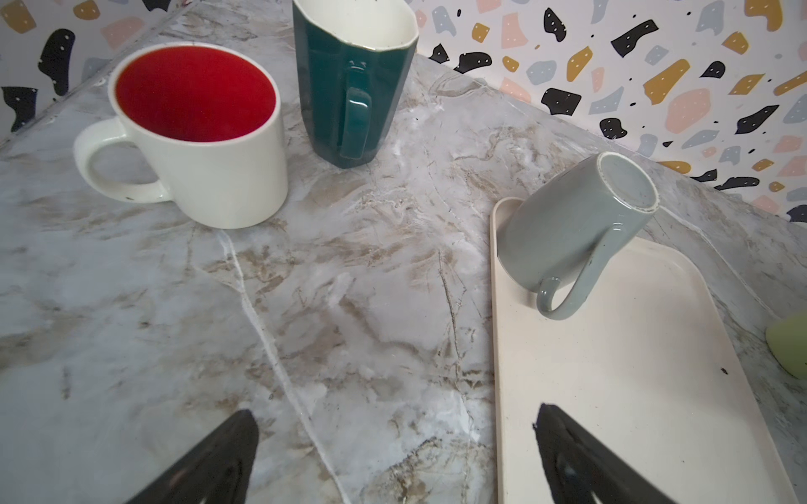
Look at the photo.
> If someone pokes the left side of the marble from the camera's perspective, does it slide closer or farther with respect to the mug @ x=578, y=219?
Closer.
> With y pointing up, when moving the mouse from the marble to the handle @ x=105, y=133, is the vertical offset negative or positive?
Positive.
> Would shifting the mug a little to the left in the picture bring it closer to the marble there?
Yes.
